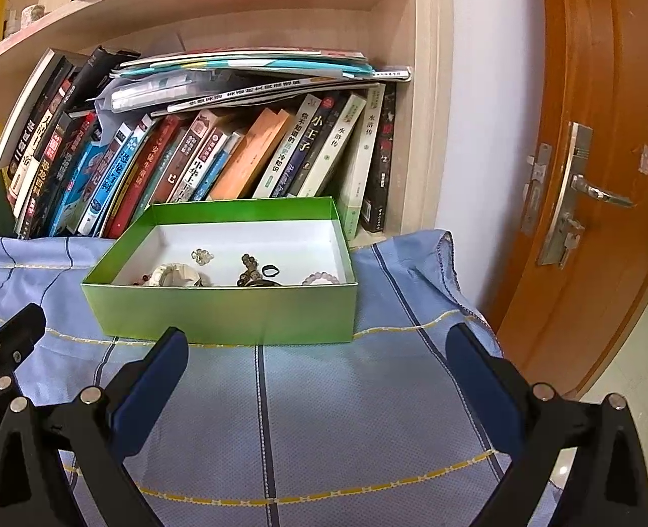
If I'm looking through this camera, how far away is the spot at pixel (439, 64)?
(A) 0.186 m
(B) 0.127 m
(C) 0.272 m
(C)
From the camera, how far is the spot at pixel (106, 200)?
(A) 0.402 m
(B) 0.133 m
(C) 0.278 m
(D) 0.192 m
(A)
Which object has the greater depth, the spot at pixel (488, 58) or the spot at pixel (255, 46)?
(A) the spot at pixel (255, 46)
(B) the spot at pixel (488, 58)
(A)
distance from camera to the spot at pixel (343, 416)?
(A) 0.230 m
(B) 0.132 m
(A)
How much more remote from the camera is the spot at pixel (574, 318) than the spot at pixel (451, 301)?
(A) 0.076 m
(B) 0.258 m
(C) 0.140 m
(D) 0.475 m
(C)
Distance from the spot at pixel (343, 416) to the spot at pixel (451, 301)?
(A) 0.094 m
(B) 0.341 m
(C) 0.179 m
(C)
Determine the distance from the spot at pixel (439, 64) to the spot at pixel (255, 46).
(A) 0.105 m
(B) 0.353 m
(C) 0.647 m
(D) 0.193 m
(B)
